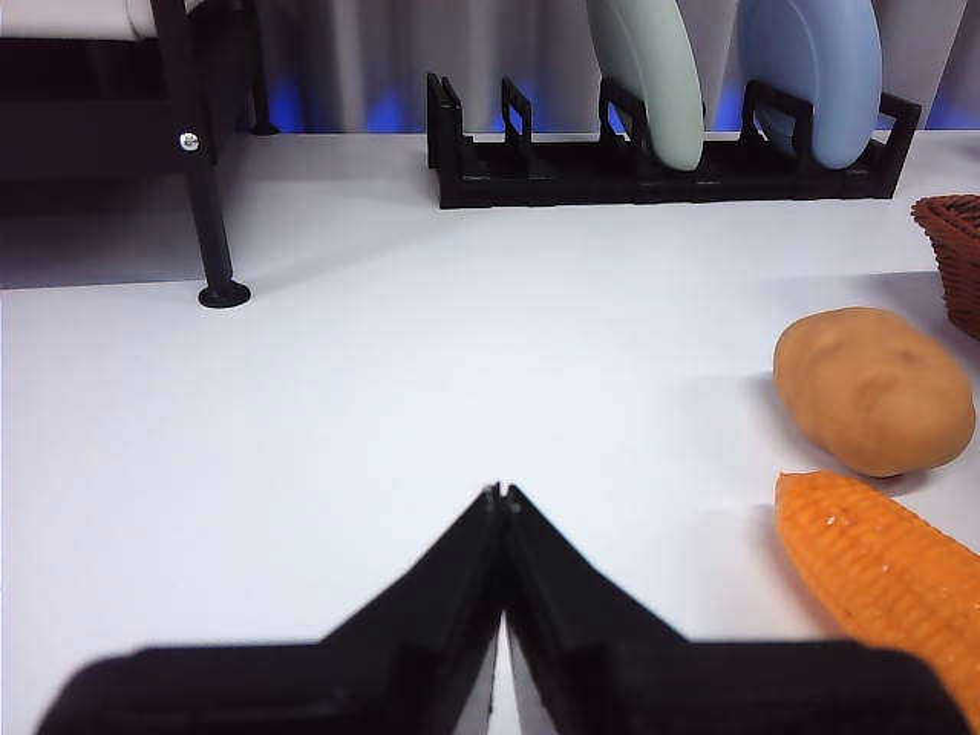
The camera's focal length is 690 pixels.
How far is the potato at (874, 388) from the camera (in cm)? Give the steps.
Actual size ≈ 6.1 cm
Edge pixels: (828, 452), (918, 328)
Size in the image = sqrt((918 - 828)^2 + (452 - 328)^2) = 153 px
Depth = focal length * actual size / size in the image = 690 * 6.1 / 153 = 27.5 cm
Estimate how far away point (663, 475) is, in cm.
29.7
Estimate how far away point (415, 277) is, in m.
0.444
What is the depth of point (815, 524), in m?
0.229
